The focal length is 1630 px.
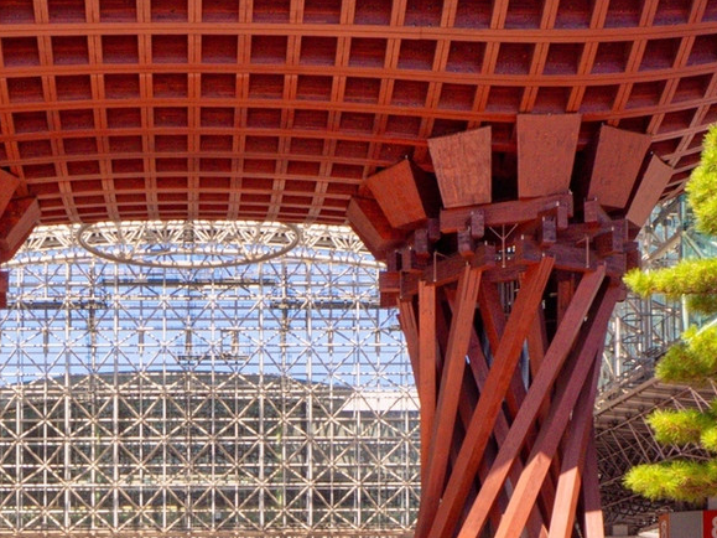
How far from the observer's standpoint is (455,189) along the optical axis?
106 ft

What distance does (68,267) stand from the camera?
72159 mm

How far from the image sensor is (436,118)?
106 feet

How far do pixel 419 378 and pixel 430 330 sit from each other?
1183 millimetres

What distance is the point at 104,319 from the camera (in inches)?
2831

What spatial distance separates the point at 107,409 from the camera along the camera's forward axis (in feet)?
234

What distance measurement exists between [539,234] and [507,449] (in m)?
4.12

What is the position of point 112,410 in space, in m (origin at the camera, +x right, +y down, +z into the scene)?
(-10.90, 6.26, 71.33)

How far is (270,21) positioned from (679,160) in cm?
1017

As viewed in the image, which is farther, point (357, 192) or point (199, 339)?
point (199, 339)

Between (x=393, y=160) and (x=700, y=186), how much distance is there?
13.4 meters

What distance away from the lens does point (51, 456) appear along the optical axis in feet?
233

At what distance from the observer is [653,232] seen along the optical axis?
58.1 meters

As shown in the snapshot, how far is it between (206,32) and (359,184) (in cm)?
807

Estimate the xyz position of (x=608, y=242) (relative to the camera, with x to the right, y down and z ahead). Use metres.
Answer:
(4.72, -0.48, 31.64)

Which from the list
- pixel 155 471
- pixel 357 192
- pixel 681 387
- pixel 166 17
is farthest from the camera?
pixel 155 471

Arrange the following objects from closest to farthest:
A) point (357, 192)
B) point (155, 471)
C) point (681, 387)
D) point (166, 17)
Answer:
point (166, 17) → point (357, 192) → point (681, 387) → point (155, 471)

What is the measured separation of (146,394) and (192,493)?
485 centimetres

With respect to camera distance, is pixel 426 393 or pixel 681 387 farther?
pixel 681 387

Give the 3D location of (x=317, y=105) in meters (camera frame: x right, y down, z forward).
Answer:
(-0.81, -3.15, 31.99)

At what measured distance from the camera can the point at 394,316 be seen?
7183cm

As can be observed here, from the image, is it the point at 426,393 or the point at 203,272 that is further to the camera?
the point at 203,272

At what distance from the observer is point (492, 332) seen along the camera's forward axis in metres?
32.4
